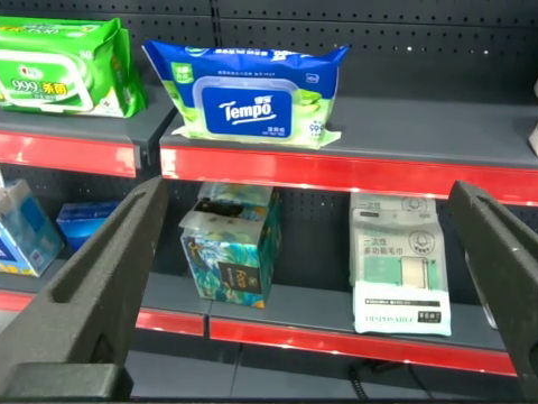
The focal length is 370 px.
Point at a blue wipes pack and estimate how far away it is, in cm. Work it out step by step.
Position in the image: (252, 95)
Opposite edges: (167, 91), (333, 97)
Span in pixels = sqrt((333 - 167)**2 + (97 - 91)**2) = 166 px
True span ~ 17.9 cm
Depth = focal length * true span / span in pixels = 370 * 17.9 / 166 = 39.9 cm
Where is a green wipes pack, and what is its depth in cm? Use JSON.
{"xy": [50, 65], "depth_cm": 41.5}
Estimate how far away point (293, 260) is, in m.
0.787
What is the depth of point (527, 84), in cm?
55.0
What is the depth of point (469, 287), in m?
0.753
